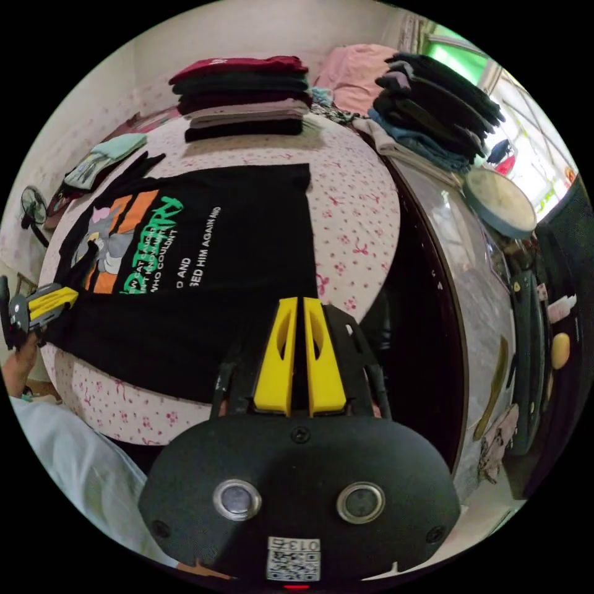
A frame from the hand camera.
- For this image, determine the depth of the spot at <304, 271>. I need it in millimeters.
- around 233 mm
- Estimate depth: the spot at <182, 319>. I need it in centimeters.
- around 19.4 cm
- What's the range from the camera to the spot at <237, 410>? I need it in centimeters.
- around 5.6 cm
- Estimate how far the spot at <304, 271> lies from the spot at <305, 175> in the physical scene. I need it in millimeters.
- around 214 mm
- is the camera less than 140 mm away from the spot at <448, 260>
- no
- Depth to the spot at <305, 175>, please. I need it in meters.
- around 0.289 m
